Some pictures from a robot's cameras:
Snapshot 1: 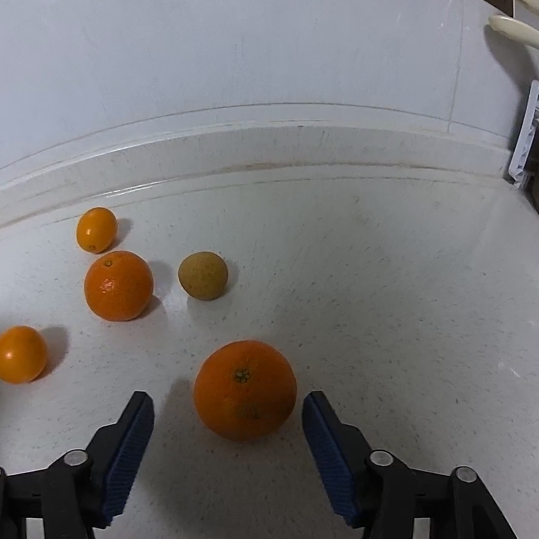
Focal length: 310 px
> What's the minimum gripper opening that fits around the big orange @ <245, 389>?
0.041 m
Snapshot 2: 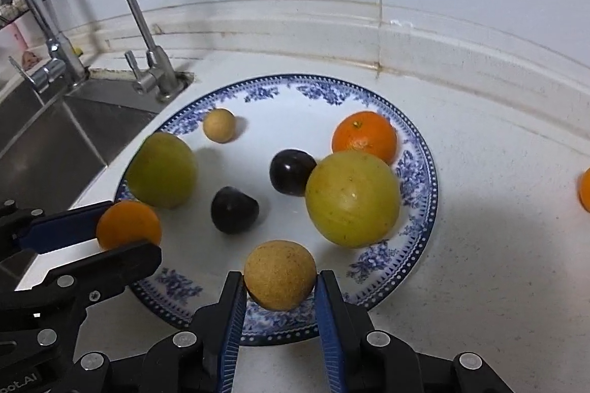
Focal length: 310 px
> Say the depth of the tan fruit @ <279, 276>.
0.108 m
